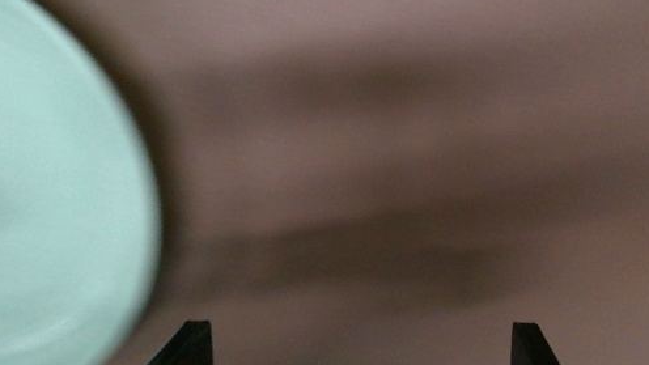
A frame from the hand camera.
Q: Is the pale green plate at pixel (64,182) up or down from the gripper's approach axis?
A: up
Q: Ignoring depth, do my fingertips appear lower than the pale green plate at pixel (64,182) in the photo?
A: yes
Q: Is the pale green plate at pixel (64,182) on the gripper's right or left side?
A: left
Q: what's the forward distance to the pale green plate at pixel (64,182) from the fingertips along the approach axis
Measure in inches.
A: 1.7 in
